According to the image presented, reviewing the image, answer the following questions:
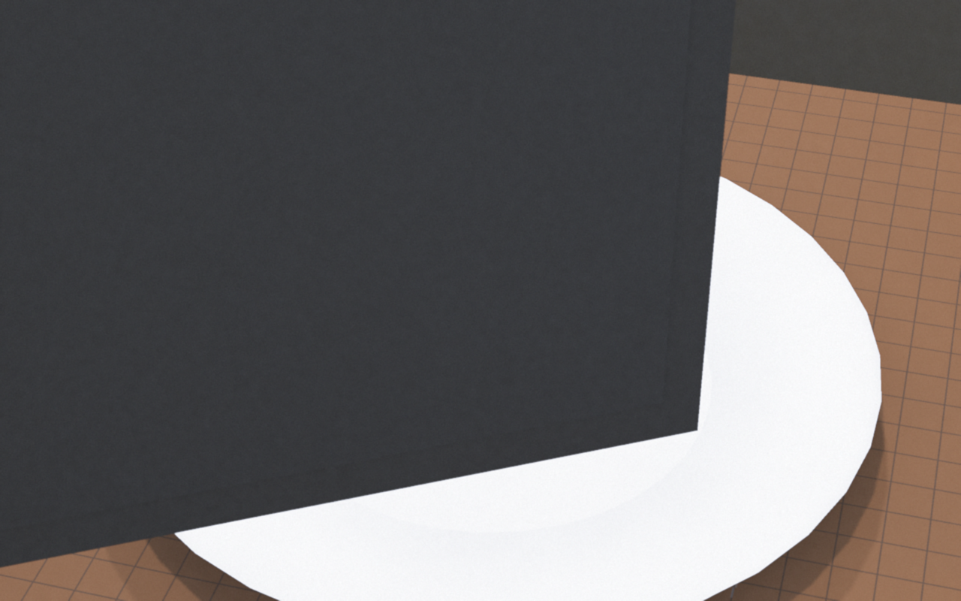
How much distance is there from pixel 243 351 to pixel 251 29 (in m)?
0.071

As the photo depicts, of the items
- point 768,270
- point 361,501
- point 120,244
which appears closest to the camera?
point 120,244

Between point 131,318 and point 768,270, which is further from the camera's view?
point 768,270

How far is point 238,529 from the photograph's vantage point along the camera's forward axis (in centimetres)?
56.6

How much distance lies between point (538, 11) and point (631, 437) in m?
0.112

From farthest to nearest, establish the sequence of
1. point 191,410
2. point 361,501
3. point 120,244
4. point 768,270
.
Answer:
point 768,270
point 361,501
point 191,410
point 120,244

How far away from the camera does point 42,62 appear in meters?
0.311

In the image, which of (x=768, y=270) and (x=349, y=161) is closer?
(x=349, y=161)

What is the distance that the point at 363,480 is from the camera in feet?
1.285

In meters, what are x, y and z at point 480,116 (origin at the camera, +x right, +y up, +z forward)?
(0.000, 0.034, 0.342)

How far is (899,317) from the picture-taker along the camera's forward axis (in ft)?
2.176

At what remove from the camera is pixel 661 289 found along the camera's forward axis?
380mm

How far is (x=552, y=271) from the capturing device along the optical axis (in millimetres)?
369

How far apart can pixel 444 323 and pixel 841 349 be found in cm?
28.7

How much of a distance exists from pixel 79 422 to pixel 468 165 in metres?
0.091

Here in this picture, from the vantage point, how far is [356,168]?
34.2 centimetres

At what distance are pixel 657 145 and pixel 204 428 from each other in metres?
0.105

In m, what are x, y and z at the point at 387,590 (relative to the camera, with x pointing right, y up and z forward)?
(-0.027, -0.085, 0.547)

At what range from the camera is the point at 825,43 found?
105.3 centimetres

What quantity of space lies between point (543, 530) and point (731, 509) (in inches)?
2.29

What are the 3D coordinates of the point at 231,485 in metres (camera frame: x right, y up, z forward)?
(-0.051, -0.038, 0.383)

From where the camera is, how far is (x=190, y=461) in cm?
37.5

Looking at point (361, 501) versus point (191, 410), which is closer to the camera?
point (191, 410)
